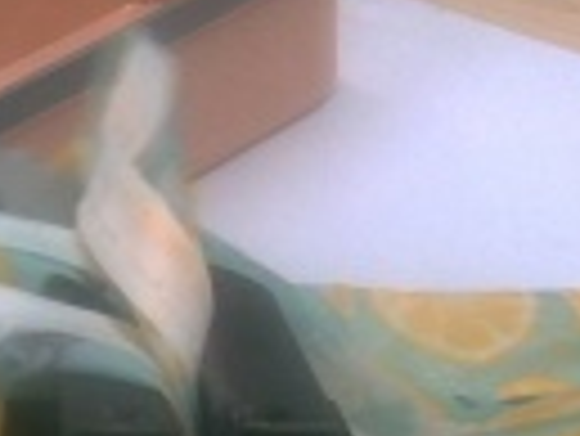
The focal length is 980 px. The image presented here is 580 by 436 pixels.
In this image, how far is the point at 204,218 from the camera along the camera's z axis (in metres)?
0.419

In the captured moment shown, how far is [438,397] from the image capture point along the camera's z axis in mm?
313

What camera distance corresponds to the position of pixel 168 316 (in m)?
0.095

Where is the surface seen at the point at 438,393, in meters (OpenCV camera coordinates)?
(0.044, 0.055, 0.316)

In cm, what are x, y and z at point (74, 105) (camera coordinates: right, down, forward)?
(-8.2, -4.3, 36.7)

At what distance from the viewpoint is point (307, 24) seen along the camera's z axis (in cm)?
43.4

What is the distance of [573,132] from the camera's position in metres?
0.436

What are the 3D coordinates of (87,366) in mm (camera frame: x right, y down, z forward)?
(-19, 14, 91)

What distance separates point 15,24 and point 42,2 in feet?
0.066

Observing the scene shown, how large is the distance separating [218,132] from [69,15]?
191 mm

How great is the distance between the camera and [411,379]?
32.1cm

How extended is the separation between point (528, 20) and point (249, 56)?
178 mm

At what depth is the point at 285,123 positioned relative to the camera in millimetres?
456

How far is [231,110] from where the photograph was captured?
0.428 meters

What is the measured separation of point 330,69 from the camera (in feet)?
1.511
